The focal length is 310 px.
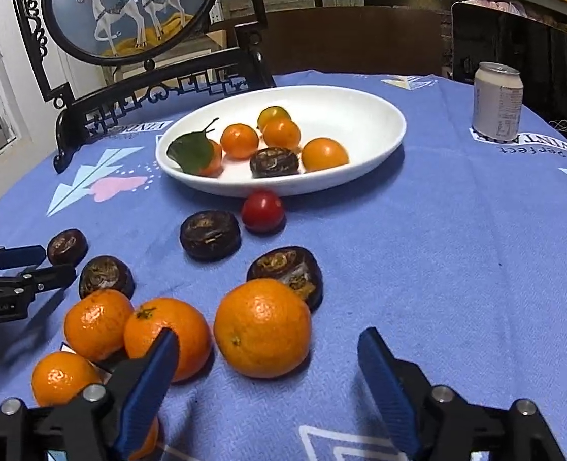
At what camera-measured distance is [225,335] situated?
5.10 inches

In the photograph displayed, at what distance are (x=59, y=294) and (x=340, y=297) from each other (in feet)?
0.702

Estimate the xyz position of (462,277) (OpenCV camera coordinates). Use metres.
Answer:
(0.111, 0.027, 0.168)

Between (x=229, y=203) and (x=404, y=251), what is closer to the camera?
(x=404, y=251)

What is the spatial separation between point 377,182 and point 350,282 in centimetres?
11.3

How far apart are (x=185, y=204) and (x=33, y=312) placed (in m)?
0.166

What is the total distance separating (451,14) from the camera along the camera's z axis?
30.20 inches

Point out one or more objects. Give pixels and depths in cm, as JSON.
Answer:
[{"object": "red cherry tomato", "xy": [263, 212], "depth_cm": 21.1}, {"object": "large mandarin", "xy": [263, 329], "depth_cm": 12.4}, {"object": "white oval dish", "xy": [369, 105], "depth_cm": 33.6}]

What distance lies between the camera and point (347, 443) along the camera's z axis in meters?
0.110

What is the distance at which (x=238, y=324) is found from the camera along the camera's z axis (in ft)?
0.418

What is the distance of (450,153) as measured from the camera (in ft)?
0.944

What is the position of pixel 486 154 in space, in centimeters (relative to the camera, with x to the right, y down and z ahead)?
(22.4, -8.7, 28.3)

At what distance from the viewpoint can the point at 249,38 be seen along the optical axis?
1.449ft

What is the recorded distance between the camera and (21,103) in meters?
0.903

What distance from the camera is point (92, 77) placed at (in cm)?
121.4

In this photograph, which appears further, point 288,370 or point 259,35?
point 259,35

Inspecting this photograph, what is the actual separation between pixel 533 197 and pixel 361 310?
0.204 metres

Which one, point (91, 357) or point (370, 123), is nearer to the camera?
point (91, 357)
